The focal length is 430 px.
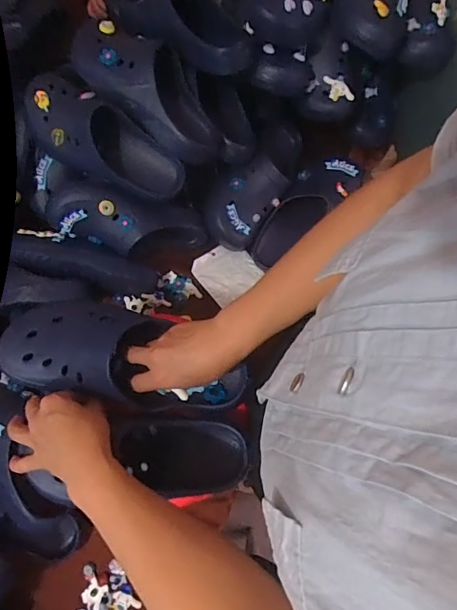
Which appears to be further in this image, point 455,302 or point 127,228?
point 127,228

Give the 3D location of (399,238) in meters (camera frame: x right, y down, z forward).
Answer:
(0.096, -0.037, 0.243)

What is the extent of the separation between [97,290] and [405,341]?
0.696 metres

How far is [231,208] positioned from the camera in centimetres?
81.2

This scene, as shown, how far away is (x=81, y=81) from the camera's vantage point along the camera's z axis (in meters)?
0.720

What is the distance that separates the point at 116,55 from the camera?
27.37 inches

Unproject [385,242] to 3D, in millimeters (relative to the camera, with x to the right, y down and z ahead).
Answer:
(92, -37, 254)

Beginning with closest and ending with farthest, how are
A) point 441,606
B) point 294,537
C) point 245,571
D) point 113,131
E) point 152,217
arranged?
point 441,606 → point 294,537 → point 245,571 → point 113,131 → point 152,217

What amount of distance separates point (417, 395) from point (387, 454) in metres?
0.030

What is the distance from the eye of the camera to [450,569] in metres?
0.154

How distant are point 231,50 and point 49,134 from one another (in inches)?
12.65

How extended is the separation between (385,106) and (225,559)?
891 millimetres

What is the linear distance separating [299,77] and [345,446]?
71.6 centimetres

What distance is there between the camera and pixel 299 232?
2.799ft

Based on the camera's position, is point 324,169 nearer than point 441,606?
No

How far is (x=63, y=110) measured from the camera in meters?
0.709

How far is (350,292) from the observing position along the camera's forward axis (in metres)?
0.263

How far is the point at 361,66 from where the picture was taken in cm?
80.6

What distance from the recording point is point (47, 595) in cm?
71.7

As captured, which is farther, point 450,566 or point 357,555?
point 357,555

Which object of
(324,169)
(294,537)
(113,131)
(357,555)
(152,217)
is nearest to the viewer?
(357,555)

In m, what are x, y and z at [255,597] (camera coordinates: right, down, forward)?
(0.020, 0.214, 0.317)

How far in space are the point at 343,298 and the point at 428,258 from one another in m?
0.061
